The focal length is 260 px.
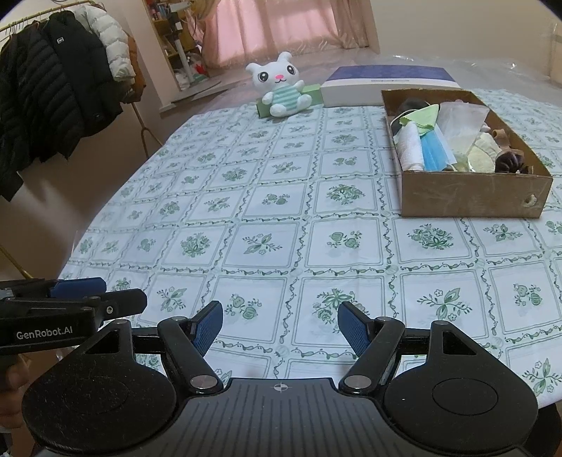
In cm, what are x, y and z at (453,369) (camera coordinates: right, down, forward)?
(5.1, 3.7, 5.8)

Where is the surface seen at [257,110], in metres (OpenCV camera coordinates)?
(-0.063, -0.362, 0.655)

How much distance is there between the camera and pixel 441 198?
25.6cm

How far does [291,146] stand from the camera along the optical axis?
0.49m

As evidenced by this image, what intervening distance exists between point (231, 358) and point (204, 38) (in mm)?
2449

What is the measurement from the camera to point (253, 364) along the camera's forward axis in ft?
0.73

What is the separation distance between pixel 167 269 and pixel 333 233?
0.22 meters

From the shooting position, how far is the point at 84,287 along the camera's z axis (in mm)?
186

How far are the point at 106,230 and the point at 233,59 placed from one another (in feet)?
6.83

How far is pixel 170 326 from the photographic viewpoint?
9.3 centimetres

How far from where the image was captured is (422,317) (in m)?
0.20

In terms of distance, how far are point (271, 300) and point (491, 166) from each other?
31.5cm

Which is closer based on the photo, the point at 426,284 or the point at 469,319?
the point at 469,319

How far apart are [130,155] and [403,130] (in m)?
1.64

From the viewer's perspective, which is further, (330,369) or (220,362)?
(220,362)

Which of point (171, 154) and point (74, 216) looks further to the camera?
point (74, 216)

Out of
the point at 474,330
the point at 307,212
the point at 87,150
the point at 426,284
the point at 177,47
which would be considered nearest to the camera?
the point at 474,330

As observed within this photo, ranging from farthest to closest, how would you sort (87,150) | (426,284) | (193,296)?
(87,150) > (193,296) > (426,284)

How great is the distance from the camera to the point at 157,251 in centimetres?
36.3

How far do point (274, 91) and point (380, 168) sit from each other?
374 millimetres

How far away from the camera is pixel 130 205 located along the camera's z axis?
49.8 centimetres

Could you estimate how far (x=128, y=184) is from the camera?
0.57 meters

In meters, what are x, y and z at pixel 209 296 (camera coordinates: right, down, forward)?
(-0.081, 0.061, 0.286)
